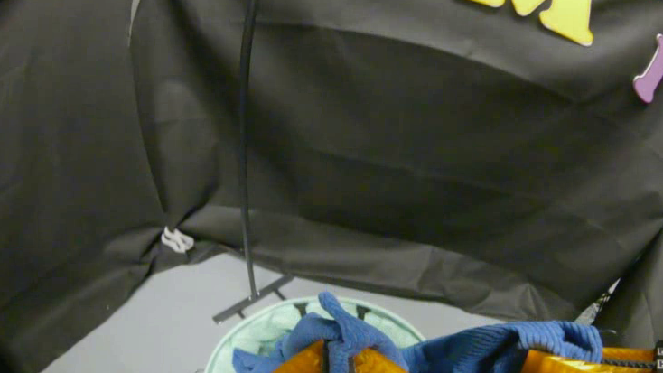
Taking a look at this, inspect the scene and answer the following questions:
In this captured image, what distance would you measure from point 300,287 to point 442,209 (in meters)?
0.533

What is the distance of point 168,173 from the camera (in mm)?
809

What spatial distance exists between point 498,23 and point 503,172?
395 millimetres

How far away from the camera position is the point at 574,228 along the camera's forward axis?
0.644 m

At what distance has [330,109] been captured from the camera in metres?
0.604

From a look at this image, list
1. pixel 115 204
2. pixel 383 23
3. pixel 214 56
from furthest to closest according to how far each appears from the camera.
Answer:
1. pixel 115 204
2. pixel 214 56
3. pixel 383 23

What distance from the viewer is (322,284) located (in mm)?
909

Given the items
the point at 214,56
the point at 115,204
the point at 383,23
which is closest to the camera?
the point at 383,23

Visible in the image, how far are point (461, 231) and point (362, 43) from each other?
606 millimetres

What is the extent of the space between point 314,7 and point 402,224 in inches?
25.40

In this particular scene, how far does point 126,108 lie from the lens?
62.6 centimetres

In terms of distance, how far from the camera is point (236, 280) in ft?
2.929

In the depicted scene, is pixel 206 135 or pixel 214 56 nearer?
pixel 214 56

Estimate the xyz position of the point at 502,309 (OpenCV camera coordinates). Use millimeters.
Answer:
(618, 482, 813)

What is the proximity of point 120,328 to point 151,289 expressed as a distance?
209 mm

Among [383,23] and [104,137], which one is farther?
[104,137]

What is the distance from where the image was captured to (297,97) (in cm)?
60.0

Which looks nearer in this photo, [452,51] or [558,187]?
[452,51]

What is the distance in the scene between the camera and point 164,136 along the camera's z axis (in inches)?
29.17

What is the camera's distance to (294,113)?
2.041 ft

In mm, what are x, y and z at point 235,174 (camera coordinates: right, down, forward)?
(-280, -44, 809)

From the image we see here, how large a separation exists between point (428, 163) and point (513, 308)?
0.725m

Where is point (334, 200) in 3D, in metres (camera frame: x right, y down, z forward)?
(0.008, 0.043, 0.761)
